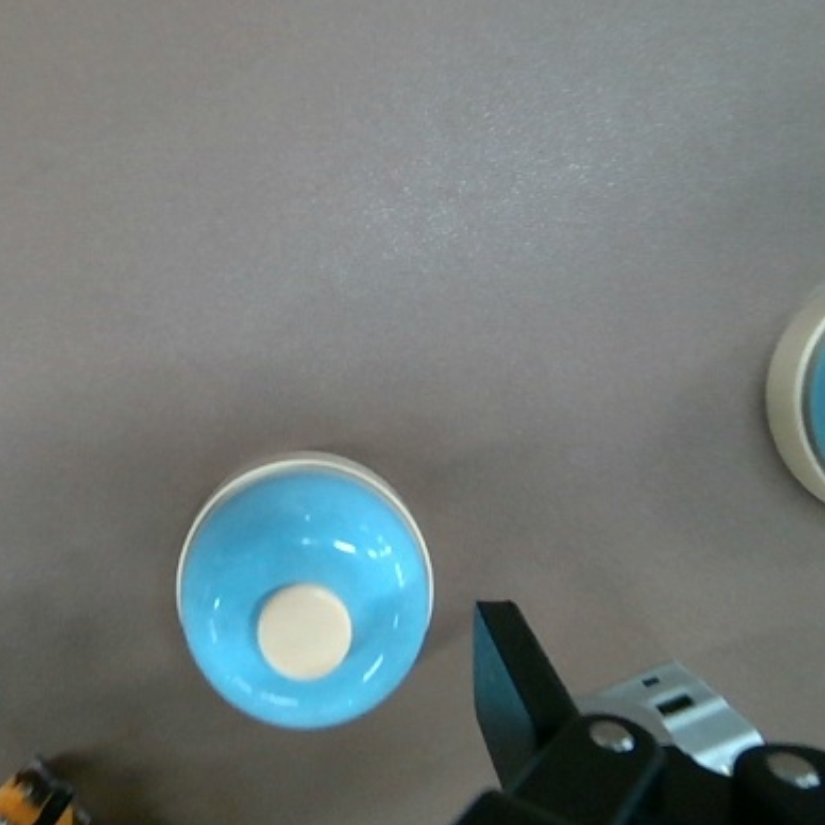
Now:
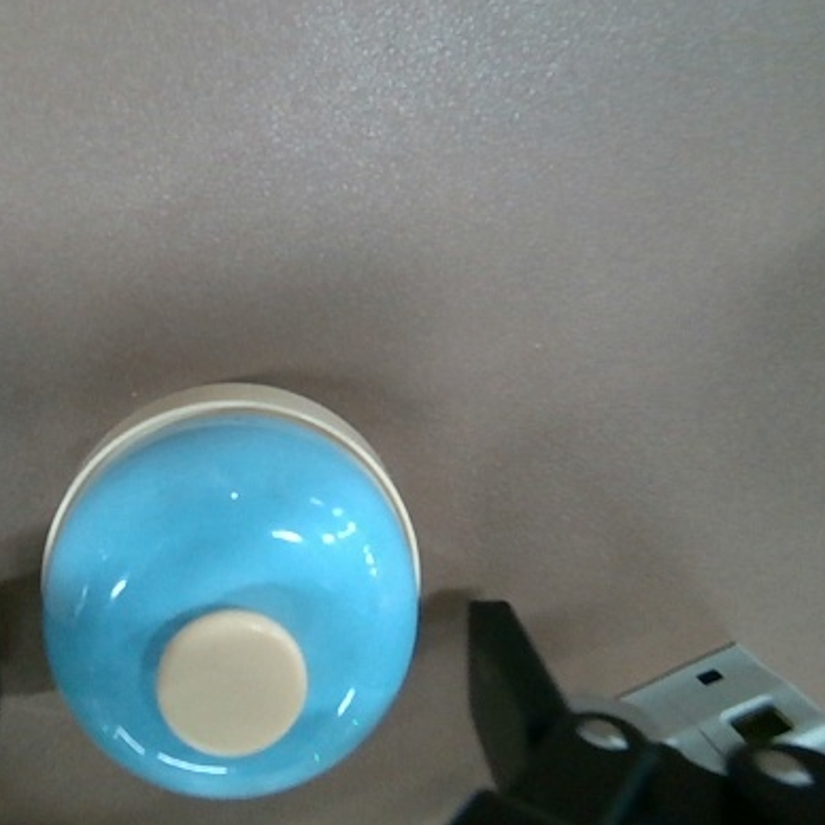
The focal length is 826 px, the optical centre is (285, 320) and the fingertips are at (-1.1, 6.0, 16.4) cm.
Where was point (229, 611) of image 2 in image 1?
[301, 585]
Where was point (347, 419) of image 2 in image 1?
[385, 478]
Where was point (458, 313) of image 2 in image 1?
[463, 408]
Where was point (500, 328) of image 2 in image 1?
[492, 420]
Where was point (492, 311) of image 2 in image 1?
[486, 408]
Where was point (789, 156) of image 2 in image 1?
[694, 305]
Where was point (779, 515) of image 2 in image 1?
[701, 562]
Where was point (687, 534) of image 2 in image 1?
[632, 574]
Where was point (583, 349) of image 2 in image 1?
[552, 436]
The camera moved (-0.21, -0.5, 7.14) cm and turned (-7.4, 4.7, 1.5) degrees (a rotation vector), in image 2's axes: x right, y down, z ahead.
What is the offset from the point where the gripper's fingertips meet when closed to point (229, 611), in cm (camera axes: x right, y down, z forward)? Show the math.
In image 1: (301, 585)
Lens distortion: small
With the camera's turn undone = (301, 585) rotated by (7.4, -4.7, -1.5) degrees = (239, 472)
Shift in y = 472 - 611 = -139 px
Pixels from centre = 472 - 320 = 152 px
Depth = (focal length * move down - pixels from centre * move ahead) / shift = (826 * (-0.5) - 152 * 7.14) / (-139) = (-413 - 1085.28) / (-139) = -1498.28 / (-139) = 10.8 cm
Right of the camera = (x - centre x) * depth / focal length = (229 - 285) * 10.8 / 826 = -0.7 cm
Down from the camera = (y - centre y) * depth / focal length = (611 - 320) * 10.8 / 826 = 3.8 cm
Offset = (right, down, depth) - fingertips = (-0.7, 3.8, 10.8) - (-1.1, 6.0, 16.4) = (0.4, -2.2, -5.6) cm
Between the fingers? no
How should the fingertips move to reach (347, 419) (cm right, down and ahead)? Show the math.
In image 1: (385, 478)
Lens distortion: small
With the camera's turn undone = (385, 478) rotated by (7.4, -4.7, -1.5) degrees = (318, 367)
Shift in y = 367 - 419 = -52 px
Pixels from centre = 367 - 320 = 47 px
Depth = (focal length * move down - pixels from centre * move ahead) / shift = (826 * (-0.5) - 47 * 7.14) / (-52) = (-413 - 335.58) / (-52) = -748.58 / (-52) = 14.4 cm
Right of the camera = (x - centre x) * depth / focal length = (347 - 285) * 14.4 / 826 = 1.1 cm
Down from the camera = (y - centre y) * depth / focal length = (419 - 320) * 14.4 / 826 = 1.7 cm
Offset = (right, down, depth) - fingertips = (1.1, 1.7, 14.4) - (-1.1, 6.0, 16.4) = (2.2, -4.3, -2.0) cm
Between the fingers? no
